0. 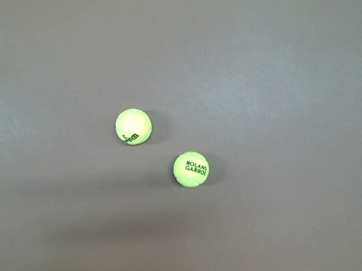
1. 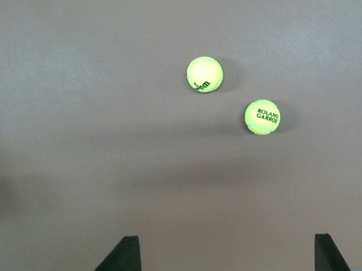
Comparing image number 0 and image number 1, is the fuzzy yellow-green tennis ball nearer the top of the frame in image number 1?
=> yes
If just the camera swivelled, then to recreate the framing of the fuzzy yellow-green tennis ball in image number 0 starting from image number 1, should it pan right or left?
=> right
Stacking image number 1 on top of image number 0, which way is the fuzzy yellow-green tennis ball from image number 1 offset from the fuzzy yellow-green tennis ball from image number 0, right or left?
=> right
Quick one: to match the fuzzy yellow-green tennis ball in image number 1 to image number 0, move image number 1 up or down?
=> down
